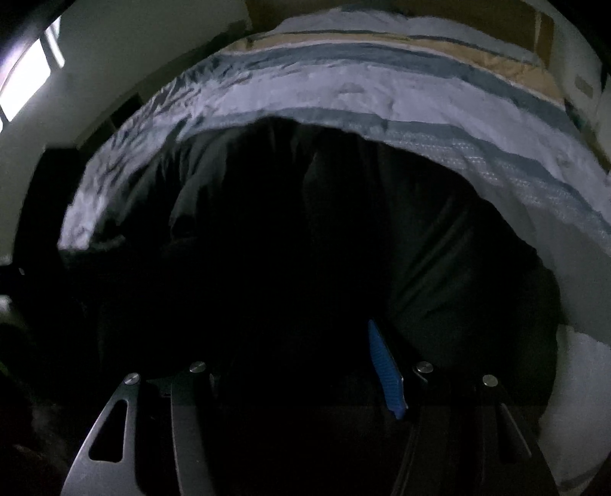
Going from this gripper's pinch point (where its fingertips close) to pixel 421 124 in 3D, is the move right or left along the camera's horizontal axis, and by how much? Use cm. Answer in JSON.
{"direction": "right", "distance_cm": 17.4}

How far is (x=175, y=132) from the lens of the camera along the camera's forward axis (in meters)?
0.430

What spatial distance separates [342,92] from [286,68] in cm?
28.5

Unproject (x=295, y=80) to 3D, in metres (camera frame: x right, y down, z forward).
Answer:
(-0.036, -0.438, 0.447)

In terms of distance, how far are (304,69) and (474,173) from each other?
53.1 centimetres

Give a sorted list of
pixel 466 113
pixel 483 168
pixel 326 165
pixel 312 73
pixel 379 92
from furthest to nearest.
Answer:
pixel 312 73 → pixel 379 92 → pixel 466 113 → pixel 483 168 → pixel 326 165

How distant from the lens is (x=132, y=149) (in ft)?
1.505

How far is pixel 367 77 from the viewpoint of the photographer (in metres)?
0.410

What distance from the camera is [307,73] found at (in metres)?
0.463

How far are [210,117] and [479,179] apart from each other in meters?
0.532

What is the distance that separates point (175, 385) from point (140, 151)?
2.059 ft

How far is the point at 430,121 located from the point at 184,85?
936 millimetres

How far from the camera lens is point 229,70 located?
2.077 ft

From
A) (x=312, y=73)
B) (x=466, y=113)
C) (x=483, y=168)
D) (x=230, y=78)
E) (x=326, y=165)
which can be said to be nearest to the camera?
(x=326, y=165)

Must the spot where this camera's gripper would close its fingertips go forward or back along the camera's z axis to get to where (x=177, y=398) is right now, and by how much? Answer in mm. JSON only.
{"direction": "back", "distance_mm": 72}

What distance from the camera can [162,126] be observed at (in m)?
0.489

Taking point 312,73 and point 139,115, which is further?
point 139,115

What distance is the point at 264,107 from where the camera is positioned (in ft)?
1.289

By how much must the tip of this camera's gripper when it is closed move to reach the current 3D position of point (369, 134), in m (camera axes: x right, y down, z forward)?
(0.085, -0.220, 0.170)

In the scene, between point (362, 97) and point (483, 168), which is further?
point (362, 97)

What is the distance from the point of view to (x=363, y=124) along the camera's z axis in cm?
31.4

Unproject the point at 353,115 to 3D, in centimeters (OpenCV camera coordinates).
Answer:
(7.0, -24.2, 33.1)

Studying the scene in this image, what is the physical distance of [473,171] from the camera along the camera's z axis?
0.762 feet

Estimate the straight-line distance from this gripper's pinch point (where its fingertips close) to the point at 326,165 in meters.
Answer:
0.101

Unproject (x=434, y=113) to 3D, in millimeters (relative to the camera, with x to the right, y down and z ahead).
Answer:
(215, -256, 307)

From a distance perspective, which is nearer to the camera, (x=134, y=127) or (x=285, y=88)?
(x=285, y=88)

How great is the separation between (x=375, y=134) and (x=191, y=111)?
0.511m
